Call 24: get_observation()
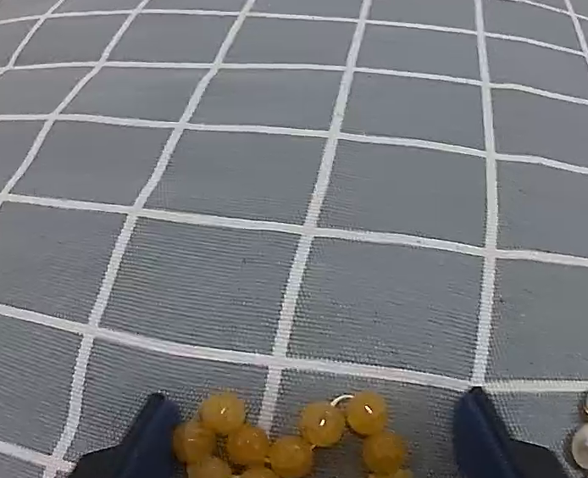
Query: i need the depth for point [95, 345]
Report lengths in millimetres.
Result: 124 millimetres
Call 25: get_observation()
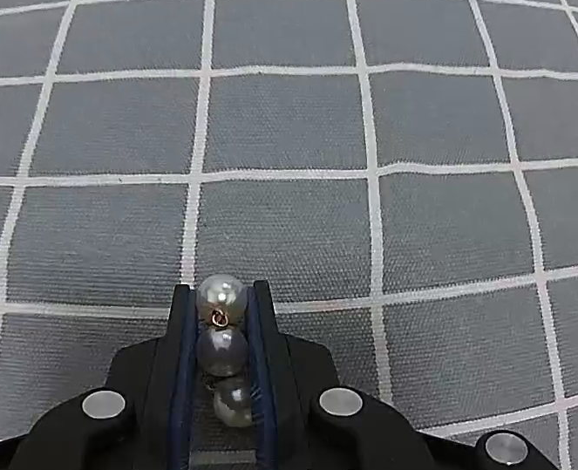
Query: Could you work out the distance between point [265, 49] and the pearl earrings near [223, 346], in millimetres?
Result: 99 millimetres
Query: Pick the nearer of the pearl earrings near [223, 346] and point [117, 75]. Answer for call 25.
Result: the pearl earrings near [223, 346]
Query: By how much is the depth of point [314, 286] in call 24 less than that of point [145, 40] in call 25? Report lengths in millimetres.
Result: 32 millimetres
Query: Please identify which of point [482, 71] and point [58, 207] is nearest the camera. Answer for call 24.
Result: point [58, 207]
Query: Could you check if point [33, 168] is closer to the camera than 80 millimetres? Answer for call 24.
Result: no
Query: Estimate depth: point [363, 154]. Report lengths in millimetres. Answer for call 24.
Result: 158 millimetres
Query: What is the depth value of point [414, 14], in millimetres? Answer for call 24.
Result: 208 millimetres
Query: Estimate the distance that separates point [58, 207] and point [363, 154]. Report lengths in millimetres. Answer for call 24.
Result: 96 millimetres
